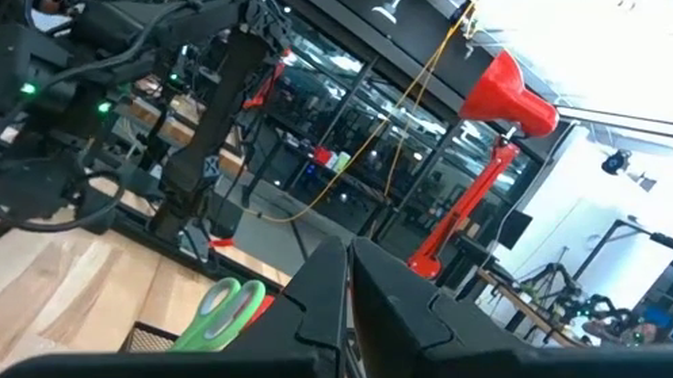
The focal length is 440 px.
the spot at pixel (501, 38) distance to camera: 14.4 ft.
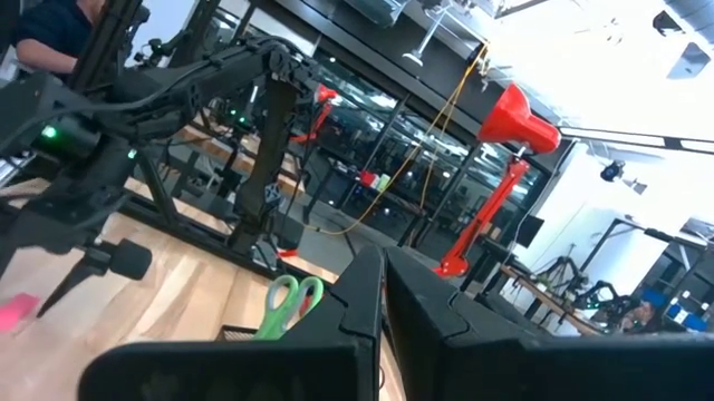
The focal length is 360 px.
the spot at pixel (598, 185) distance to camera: 13.9 ft.
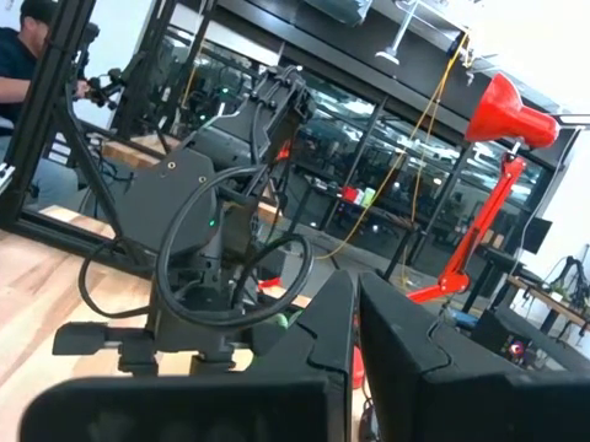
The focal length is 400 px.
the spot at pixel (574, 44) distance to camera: 10.4 ft.
